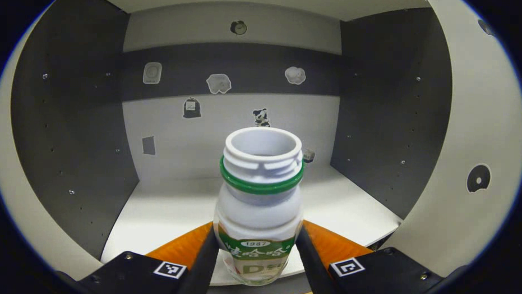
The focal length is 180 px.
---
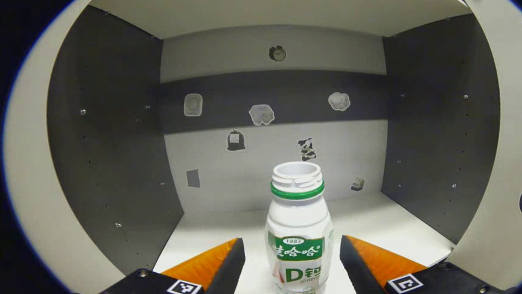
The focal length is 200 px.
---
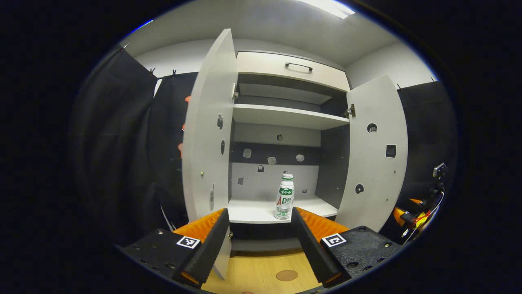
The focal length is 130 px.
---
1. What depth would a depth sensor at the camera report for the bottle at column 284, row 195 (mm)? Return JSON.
{"estimate_mm": 421}
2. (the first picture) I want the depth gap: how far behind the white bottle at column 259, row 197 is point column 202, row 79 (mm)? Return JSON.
{"estimate_mm": 221}
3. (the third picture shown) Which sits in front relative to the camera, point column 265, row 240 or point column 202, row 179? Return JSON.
{"estimate": "point column 202, row 179"}
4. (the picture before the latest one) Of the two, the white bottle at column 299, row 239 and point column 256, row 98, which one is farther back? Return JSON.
{"estimate": "point column 256, row 98"}
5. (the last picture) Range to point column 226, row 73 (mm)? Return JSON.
{"estimate_mm": 266}
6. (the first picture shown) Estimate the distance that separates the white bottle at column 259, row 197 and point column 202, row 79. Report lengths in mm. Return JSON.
{"estimate_mm": 297}
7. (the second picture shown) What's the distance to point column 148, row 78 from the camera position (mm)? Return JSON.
{"estimate_mm": 292}
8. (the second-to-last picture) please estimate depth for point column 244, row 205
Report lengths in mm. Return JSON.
{"estimate_mm": 404}
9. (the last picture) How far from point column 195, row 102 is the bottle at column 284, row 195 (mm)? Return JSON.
{"estimate_mm": 411}
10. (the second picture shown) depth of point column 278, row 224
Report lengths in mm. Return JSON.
{"estimate_mm": 125}
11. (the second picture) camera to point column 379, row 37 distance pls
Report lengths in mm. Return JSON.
{"estimate_mm": 317}
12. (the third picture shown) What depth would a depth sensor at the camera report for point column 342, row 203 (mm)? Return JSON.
{"estimate_mm": 426}
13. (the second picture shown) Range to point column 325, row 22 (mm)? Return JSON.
{"estimate_mm": 288}
